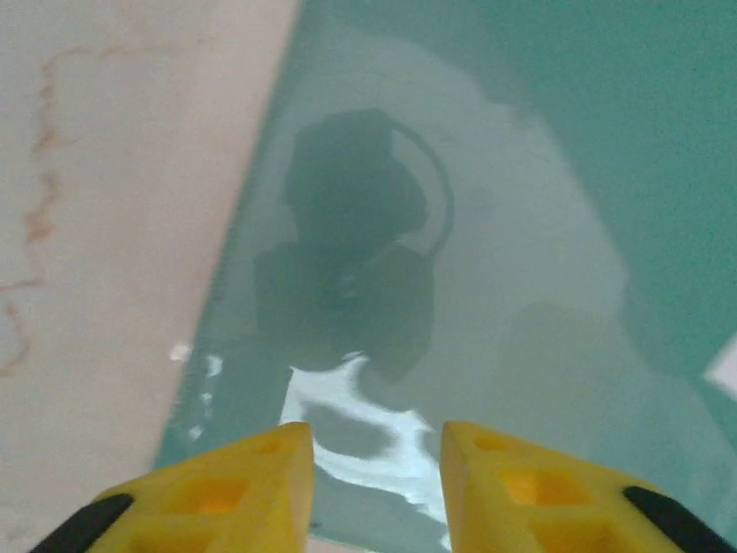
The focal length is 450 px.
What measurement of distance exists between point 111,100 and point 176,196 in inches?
1.10

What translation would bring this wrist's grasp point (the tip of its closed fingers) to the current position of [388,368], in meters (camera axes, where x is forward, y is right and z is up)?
(0.043, 0.004, 0.007)

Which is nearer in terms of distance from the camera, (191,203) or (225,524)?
(225,524)

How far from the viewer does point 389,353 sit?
135 millimetres

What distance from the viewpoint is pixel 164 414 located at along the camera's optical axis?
0.440ft

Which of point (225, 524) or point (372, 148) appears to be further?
point (372, 148)

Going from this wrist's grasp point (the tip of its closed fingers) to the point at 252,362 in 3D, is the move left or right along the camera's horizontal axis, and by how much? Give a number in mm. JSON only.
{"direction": "left", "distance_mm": 36}

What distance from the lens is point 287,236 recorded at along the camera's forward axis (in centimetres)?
12.5

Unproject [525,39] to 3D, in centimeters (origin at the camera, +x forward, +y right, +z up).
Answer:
(11.8, 4.1, 6.2)

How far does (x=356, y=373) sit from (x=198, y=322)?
1.89 inches

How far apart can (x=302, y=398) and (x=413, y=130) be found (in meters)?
0.083

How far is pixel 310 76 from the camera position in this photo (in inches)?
4.57

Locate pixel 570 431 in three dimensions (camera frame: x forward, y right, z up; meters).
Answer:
(0.146, 0.066, -0.051)

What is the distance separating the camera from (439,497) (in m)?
0.148

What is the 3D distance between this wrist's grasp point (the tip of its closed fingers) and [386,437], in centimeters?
5.1

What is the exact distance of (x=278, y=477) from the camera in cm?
6.8

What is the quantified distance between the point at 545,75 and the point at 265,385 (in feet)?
0.384

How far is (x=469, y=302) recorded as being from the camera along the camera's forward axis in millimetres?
133

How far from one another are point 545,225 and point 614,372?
0.179 feet

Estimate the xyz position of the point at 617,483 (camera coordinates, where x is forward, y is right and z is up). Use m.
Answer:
(0.065, 0.036, -0.030)

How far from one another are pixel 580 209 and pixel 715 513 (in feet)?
0.404

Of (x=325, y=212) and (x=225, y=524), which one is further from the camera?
(x=325, y=212)

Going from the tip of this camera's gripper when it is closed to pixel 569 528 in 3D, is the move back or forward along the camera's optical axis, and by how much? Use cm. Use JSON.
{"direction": "back", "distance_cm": 3.6}

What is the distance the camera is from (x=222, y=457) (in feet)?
0.245

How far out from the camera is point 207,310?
128 mm
